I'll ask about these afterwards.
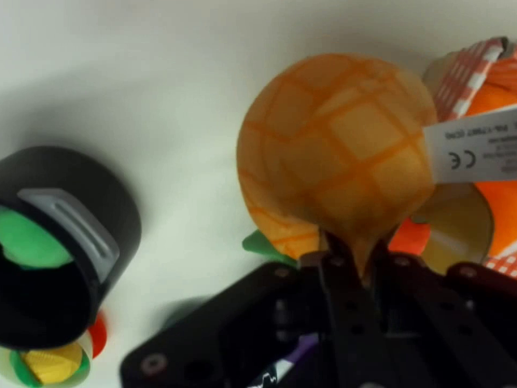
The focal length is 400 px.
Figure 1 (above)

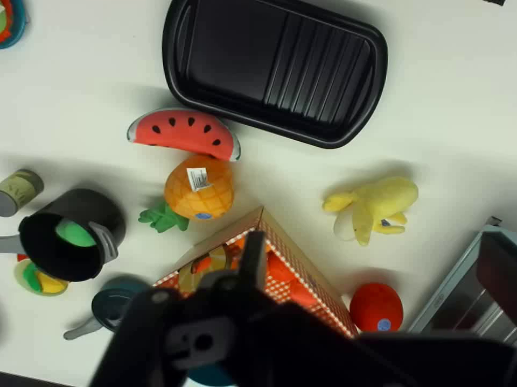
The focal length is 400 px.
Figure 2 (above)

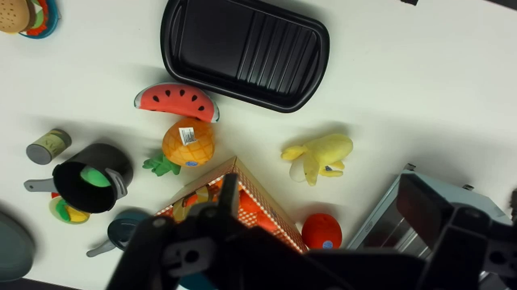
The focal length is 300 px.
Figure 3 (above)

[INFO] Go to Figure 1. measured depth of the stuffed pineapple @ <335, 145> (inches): 5.9
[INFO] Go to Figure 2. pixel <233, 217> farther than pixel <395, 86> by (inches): 4.9
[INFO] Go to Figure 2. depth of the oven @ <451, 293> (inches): 21.7
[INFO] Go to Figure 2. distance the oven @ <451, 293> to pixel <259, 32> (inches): 17.4
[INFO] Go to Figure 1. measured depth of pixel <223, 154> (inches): 10.8
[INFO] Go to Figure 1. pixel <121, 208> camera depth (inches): 10.3
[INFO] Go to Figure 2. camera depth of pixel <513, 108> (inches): 18.2
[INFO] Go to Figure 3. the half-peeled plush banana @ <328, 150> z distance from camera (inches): 20.1
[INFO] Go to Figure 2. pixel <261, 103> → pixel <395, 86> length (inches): 6.6
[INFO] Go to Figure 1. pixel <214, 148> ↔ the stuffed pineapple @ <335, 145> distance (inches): 5.4
